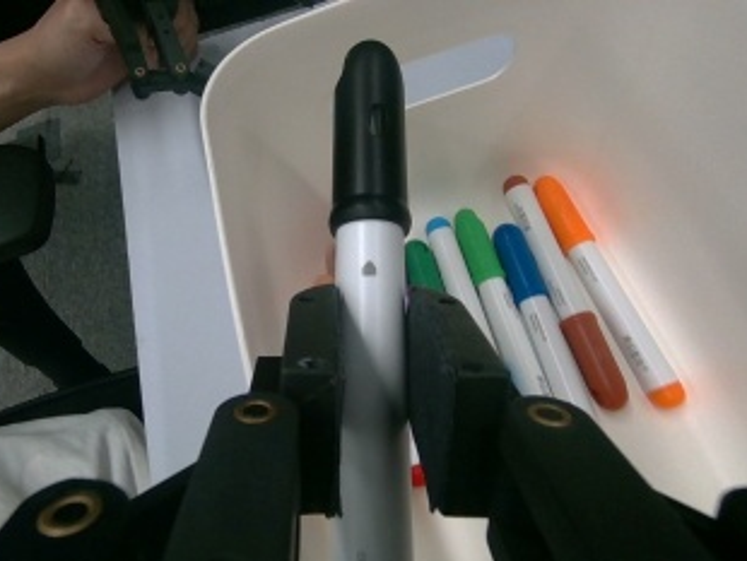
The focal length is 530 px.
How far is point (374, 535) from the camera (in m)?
0.081
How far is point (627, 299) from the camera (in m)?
0.257
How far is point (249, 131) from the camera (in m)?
0.210
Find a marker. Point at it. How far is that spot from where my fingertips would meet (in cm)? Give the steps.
Where the fingertips would meet: pixel (361, 319), depth ~ 11.2 cm
Marker: pixel (637, 345), depth ~ 24.7 cm
Ahead = object depth - fingertip depth = 24.7 - 11.2 = 13.5 cm
Right of the fingertips ~ 14.1 cm
Down from the fingertips ~ 2.0 cm
Total distance = sqrt(ahead**2 + right**2 + down**2) = sqrt(13.5**2 + 14.1**2 + 2.0**2) = 19.6 cm
